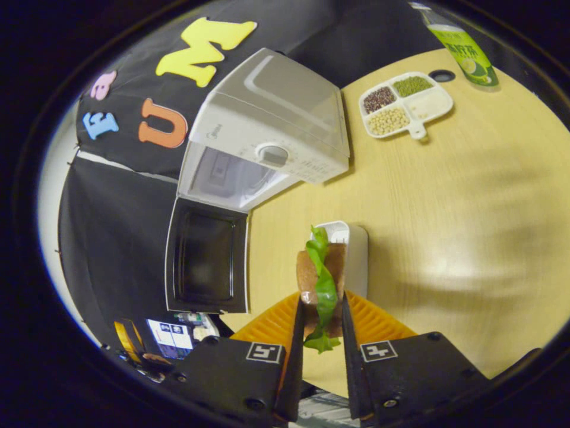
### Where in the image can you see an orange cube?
Orange cube not found.

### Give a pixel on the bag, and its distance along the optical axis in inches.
Can't see any bag.

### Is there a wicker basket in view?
No.

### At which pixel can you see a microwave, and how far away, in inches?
(272, 137), 9 in

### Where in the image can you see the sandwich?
(320, 279)

